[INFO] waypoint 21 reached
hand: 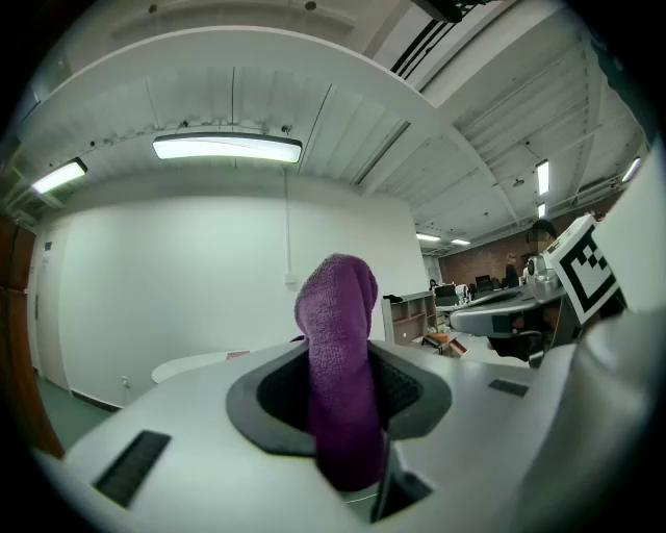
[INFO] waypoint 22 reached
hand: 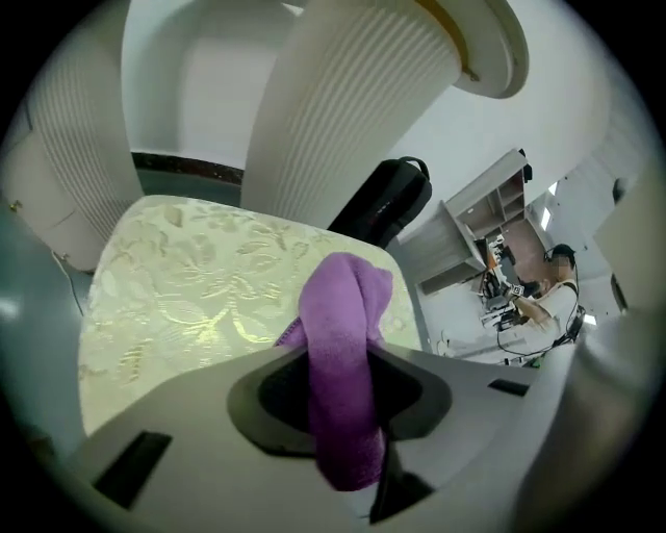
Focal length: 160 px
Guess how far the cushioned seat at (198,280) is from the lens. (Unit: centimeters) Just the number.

9.1

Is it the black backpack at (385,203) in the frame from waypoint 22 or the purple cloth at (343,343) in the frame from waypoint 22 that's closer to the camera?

purple cloth

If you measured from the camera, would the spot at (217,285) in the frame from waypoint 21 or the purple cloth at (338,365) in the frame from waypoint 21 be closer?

purple cloth at (338,365) in the frame from waypoint 21

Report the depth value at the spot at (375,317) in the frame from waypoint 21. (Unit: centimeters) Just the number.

163.2

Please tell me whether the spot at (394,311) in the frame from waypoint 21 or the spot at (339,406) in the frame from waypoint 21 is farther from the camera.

spot at (394,311) in the frame from waypoint 21

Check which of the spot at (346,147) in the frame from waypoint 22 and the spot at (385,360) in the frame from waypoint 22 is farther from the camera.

spot at (346,147) in the frame from waypoint 22

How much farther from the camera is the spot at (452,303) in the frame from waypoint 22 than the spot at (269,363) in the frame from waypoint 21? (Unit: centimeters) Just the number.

187.0

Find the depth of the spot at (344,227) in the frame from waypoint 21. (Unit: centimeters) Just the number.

169.8

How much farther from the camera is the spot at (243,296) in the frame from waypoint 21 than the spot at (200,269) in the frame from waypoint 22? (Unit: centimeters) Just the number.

104.8

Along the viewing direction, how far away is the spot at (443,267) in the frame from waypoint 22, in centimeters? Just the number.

92.8

